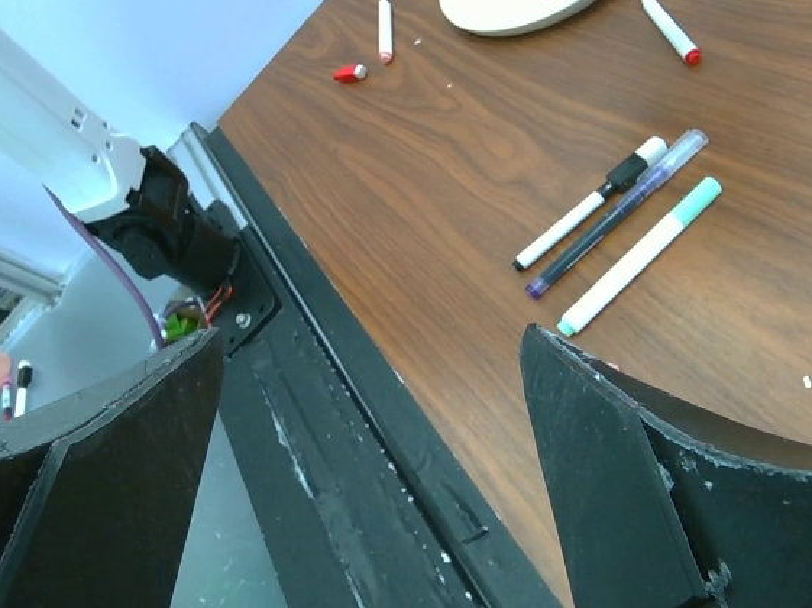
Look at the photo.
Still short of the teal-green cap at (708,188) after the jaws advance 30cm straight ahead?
no
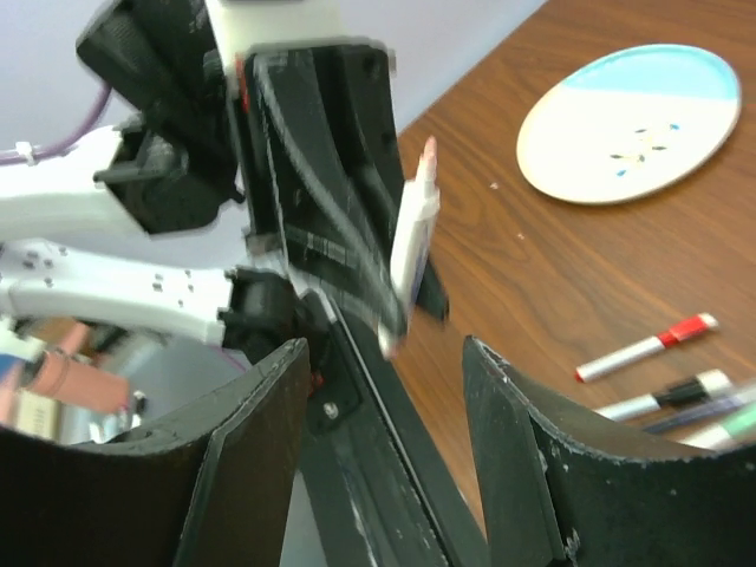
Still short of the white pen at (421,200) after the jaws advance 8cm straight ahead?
no
